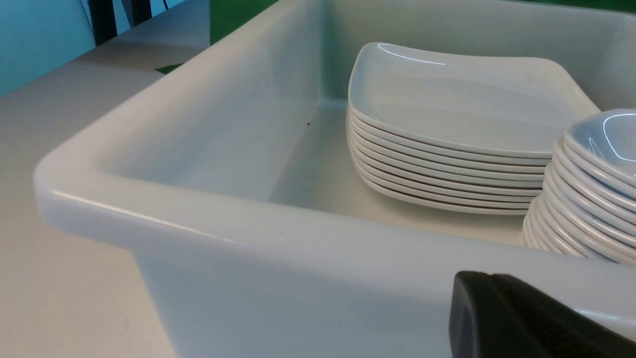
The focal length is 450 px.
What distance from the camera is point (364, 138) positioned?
0.364 meters

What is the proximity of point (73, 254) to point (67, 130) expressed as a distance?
0.754ft

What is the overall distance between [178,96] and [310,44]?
29.4 cm

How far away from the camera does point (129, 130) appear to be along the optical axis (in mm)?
215

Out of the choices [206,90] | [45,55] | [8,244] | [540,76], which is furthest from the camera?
[45,55]

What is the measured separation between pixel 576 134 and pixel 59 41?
3.016ft

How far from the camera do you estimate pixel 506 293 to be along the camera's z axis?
0.333 feet

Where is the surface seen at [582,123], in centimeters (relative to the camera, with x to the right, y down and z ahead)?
(16.1, -3.8, 27.6)

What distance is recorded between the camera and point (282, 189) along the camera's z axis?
1.395ft

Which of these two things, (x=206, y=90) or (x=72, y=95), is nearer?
(x=206, y=90)

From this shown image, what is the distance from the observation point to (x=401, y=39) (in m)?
0.569

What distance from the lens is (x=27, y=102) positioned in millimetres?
574

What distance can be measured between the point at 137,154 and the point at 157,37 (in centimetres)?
72.4

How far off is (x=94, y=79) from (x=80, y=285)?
427 mm

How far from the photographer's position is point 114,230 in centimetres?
16.5

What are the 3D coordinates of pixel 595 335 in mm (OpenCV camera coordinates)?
(53, 29, 87)

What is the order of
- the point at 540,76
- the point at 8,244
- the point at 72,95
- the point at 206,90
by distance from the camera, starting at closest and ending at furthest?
1. the point at 206,90
2. the point at 8,244
3. the point at 540,76
4. the point at 72,95

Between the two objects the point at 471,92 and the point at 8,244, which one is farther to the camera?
the point at 471,92

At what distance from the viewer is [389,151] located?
353 millimetres

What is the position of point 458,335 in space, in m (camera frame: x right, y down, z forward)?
(0.033, 0.036, 0.109)

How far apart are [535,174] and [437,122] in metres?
0.108

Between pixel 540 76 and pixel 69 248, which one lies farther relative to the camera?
pixel 540 76

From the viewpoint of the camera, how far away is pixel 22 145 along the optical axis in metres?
0.480
